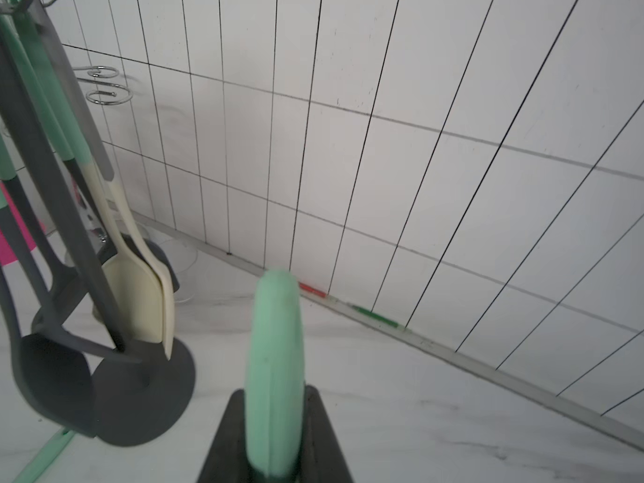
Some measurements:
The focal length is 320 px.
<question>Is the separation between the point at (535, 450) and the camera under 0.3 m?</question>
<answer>no</answer>
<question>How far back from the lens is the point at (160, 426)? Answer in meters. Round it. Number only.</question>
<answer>0.37</answer>
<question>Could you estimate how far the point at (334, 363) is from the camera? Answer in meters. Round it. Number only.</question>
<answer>0.47</answer>
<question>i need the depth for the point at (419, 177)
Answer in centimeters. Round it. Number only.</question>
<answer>39</answer>
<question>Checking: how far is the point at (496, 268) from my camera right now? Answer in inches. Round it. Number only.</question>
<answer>17</answer>
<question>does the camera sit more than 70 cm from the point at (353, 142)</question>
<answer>no</answer>
